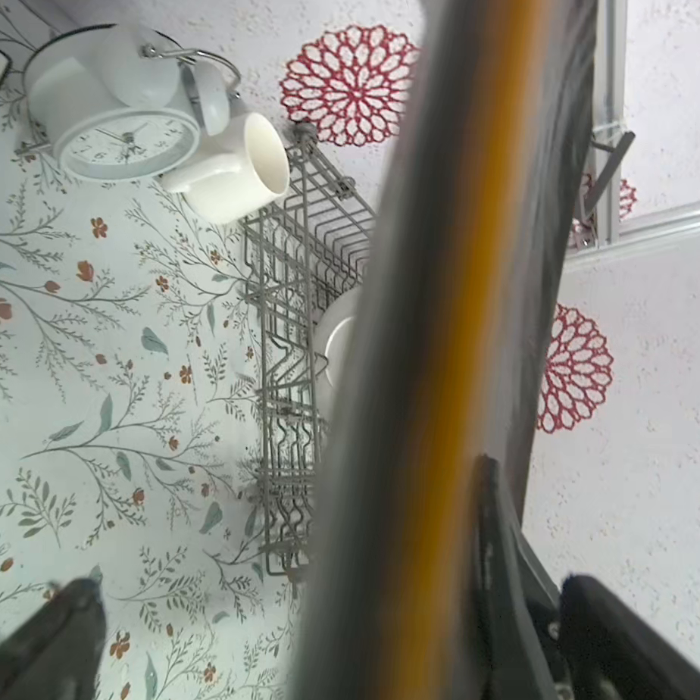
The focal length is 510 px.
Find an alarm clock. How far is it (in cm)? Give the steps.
Position in the image: (126, 100)
Opposite edges: (29, 114), (232, 88)
Apparent span = √((232 − 29)² + (114 − 88)²) = 205 px
Real span ≈ 12.9 cm
Depth = focal length × real span ÷ apparent span = 510 × 12.9 ÷ 205 = 32.1 cm
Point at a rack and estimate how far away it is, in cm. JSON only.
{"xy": [307, 239], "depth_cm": 64.4}
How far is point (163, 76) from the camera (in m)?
0.308
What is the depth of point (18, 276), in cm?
32.9
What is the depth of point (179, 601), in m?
0.398
